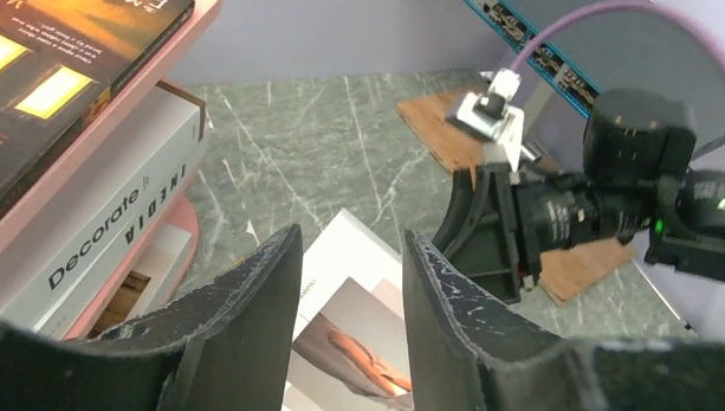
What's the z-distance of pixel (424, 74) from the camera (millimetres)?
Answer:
1029
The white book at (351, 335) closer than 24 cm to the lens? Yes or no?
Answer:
no
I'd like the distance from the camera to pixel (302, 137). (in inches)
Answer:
32.2
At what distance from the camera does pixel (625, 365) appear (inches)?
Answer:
1.3
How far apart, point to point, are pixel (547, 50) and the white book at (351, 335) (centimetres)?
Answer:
42.4
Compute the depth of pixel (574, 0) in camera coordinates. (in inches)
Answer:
27.0
